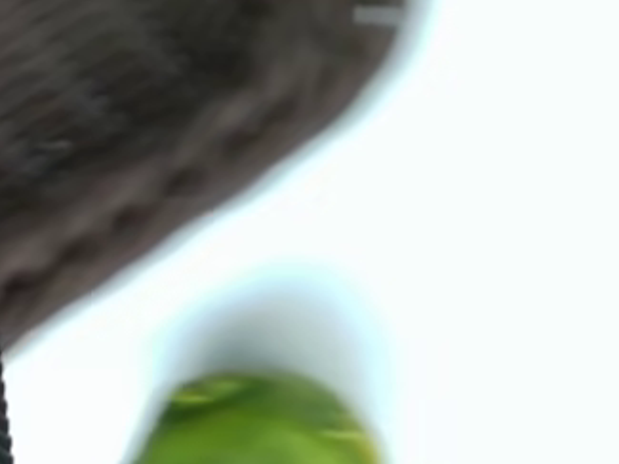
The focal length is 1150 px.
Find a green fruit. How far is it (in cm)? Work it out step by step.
Pixel: (244, 445)
Edge pixels: (145, 447), (374, 447)
Size in the image = 374 − 145 = 229 px
True size ≈ 4.7 cm
Distance = focal length × true size / size in the image = 1150 × 4.7 / 229 = 23.6 cm
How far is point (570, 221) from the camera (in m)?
0.266
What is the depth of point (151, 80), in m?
0.270
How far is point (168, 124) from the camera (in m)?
0.267
